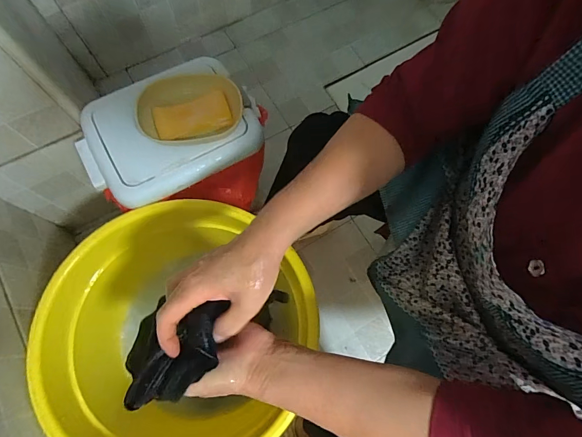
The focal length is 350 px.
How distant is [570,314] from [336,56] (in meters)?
1.039

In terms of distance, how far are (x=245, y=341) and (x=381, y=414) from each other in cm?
13.6

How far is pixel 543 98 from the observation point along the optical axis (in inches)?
8.96

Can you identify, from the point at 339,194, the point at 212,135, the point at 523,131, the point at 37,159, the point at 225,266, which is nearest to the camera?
the point at 523,131

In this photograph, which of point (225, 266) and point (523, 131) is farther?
point (225, 266)

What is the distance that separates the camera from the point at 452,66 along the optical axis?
1.071ft

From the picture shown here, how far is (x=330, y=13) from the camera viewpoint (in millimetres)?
1081

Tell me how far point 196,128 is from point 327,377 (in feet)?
1.297

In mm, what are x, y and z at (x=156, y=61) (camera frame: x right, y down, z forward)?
(-382, -444, 998)

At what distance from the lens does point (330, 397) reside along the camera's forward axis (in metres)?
0.297

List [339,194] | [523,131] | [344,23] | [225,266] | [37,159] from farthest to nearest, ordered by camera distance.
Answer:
[344,23] → [37,159] → [339,194] → [225,266] → [523,131]

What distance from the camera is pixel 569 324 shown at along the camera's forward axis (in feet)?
0.734

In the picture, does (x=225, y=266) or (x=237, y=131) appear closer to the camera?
(x=225, y=266)

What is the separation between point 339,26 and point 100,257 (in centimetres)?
96.8

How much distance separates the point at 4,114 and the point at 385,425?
24.32 inches

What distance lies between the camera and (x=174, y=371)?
0.319 meters

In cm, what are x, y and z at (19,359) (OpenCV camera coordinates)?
(-35.6, 18.5, 46.4)

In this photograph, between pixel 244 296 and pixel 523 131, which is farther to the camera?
pixel 244 296

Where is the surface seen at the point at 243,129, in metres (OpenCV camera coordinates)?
(-0.074, -0.138, 0.544)

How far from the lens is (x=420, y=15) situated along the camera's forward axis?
1.104 metres

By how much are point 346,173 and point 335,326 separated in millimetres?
548

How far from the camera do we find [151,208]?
1.708 ft

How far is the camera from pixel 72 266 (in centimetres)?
49.1
